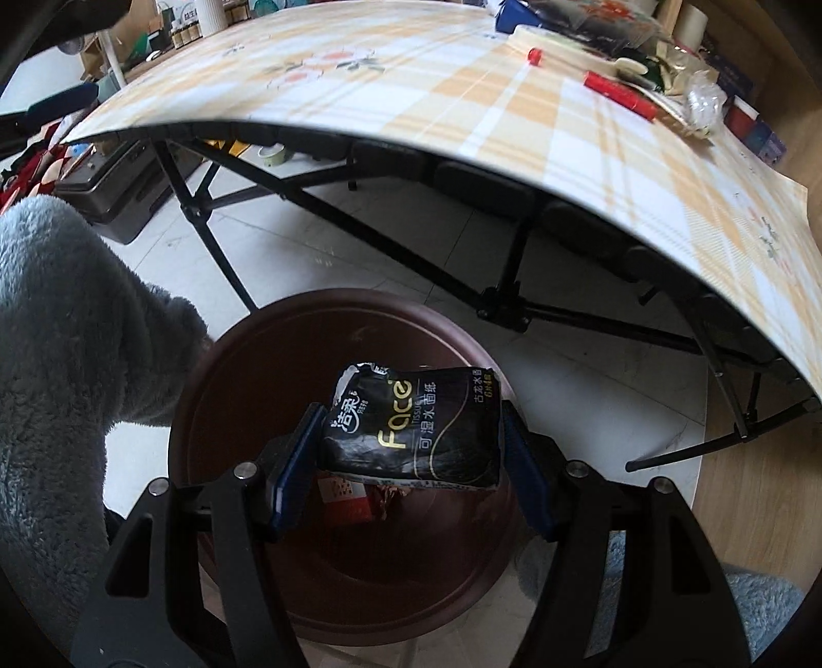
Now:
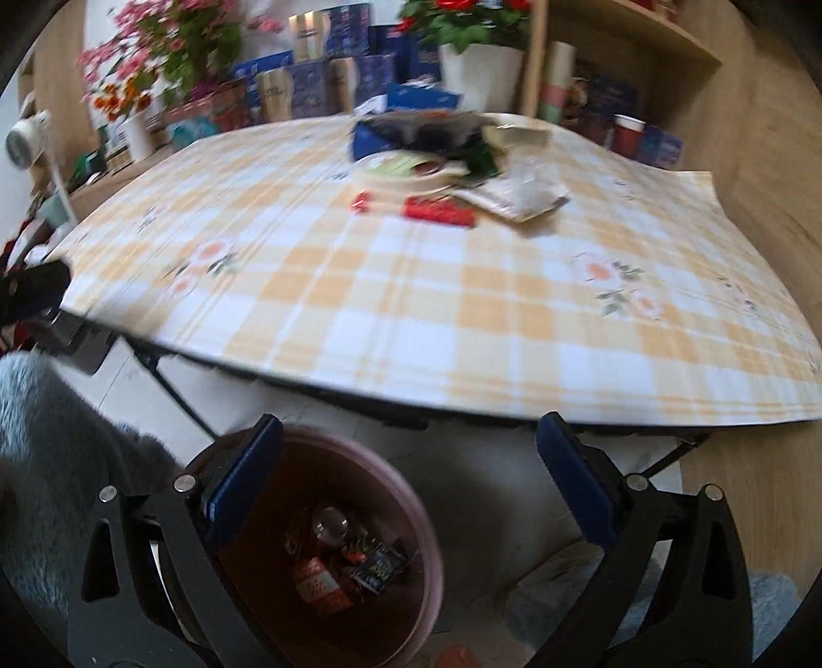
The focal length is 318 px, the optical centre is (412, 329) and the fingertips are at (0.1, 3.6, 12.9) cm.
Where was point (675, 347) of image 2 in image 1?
[807, 318]
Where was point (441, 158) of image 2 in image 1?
[606, 55]
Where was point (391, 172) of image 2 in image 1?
[561, 42]
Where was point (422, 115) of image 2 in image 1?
[588, 7]
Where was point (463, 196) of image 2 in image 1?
[643, 92]
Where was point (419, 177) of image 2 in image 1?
[595, 57]
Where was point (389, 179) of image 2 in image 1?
[563, 47]
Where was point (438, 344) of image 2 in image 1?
[669, 205]
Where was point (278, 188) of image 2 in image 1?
[415, 29]
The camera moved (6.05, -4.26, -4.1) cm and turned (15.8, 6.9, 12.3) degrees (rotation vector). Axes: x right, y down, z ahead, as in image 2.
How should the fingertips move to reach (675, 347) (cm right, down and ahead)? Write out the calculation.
Match in image 1: (807, 318)
Lens distortion: too large to triangulate
Depth ≈ 13.9 cm
Right of the camera ≈ 15.6 cm
Down from the camera ≈ 1.1 cm
From the fingertips = (right, down, depth) - fingertips = (15.6, 1.1, 13.9) - (0.1, 3.6, 12.9) = (15.5, -2.5, 1.0) cm
Between the fingers? no
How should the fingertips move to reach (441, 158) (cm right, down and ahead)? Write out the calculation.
Match in image 1: (606, 55)
Lens distortion: too large to triangulate
Depth ≈ 25.3 cm
Right of the camera ≈ 2.6 cm
Down from the camera ≈ -15.2 cm
From the fingertips = (right, down, depth) - fingertips = (2.6, -15.2, 25.3) - (0.1, 3.6, 12.9) = (2.5, -18.8, 12.4) cm
Between the fingers? no
